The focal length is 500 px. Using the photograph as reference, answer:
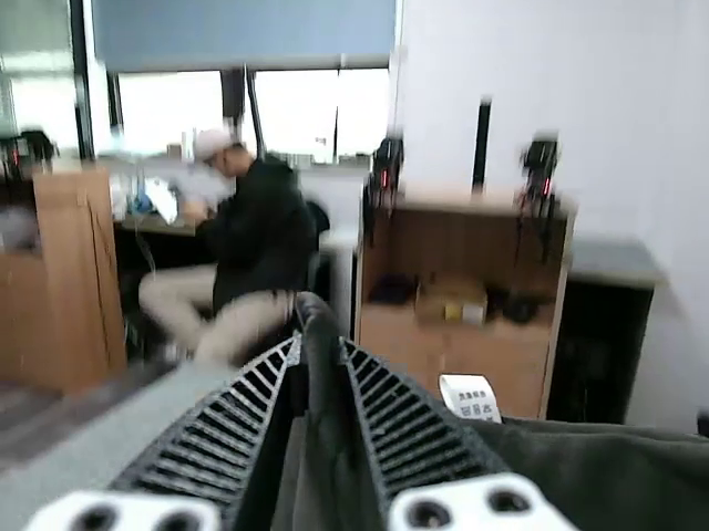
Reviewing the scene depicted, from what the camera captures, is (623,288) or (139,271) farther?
(139,271)

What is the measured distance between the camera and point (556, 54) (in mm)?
1813

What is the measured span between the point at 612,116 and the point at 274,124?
1.422m

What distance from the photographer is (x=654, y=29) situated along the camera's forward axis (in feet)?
5.455

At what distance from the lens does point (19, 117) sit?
2.485 metres

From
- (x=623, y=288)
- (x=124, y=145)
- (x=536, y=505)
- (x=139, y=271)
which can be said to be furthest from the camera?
(x=124, y=145)

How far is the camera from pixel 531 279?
138.2 cm

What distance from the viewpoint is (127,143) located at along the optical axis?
8.788 ft

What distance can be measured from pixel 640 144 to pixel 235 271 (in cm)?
144.0

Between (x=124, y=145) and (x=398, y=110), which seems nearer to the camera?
(x=398, y=110)

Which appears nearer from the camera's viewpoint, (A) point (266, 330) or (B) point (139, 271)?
(A) point (266, 330)

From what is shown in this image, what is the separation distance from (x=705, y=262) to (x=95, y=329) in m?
2.150

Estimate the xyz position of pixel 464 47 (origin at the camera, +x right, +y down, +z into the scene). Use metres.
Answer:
(0.479, -0.820, 1.954)

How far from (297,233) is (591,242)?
1.023 meters

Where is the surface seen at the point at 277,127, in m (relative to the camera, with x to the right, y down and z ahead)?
(-0.301, -0.627, 2.402)

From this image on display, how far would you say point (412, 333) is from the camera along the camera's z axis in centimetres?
130.4

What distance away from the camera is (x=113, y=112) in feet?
8.819

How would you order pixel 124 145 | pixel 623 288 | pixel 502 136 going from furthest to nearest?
1. pixel 124 145
2. pixel 502 136
3. pixel 623 288

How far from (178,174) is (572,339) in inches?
72.79

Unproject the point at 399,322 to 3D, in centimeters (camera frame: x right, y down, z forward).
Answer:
(15.3, 16.5, 131.1)

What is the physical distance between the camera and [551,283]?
1355 mm

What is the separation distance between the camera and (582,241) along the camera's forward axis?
179.1 cm

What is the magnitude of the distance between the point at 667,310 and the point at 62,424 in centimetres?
208.2
